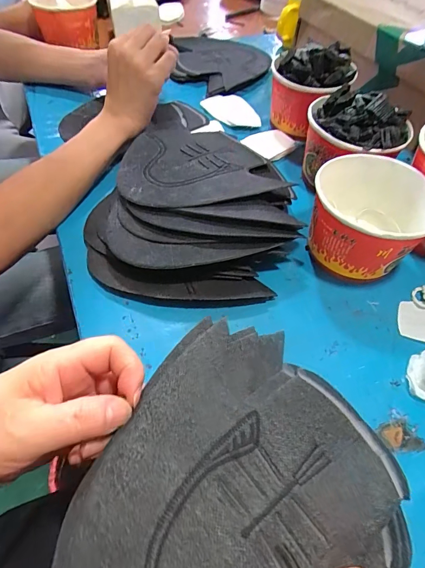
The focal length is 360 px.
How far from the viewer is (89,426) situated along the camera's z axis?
0.633 ft

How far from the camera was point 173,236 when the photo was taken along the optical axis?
1.141 ft

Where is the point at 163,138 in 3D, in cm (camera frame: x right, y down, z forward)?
(-6.0, -17.8, 43.5)

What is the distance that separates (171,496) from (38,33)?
752 millimetres

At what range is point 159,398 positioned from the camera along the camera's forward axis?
0.709 ft

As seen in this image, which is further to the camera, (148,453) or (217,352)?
(217,352)

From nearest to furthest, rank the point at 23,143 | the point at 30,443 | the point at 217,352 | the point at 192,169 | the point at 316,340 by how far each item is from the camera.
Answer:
the point at 30,443 → the point at 217,352 → the point at 316,340 → the point at 192,169 → the point at 23,143

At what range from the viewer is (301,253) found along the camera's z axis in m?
0.404

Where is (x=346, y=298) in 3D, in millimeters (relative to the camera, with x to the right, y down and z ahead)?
(140, 15, 373)

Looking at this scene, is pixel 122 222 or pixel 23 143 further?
pixel 23 143

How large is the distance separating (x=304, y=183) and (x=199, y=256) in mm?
224

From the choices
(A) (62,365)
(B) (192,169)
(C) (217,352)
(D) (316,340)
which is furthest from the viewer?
(B) (192,169)

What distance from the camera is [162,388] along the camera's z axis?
21.9 centimetres

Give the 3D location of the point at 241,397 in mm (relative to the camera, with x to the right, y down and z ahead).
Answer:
(18, 70, 220)

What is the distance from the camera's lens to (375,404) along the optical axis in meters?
0.308

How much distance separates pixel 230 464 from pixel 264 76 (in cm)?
67.1

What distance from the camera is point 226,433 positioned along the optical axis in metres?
0.208

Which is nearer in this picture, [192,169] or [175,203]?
[175,203]

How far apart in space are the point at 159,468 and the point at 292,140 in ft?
1.573

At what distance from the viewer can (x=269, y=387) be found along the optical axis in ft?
0.741

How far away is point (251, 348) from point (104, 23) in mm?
896

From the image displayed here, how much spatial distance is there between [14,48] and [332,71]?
492 mm

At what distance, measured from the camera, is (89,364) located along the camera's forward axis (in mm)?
217
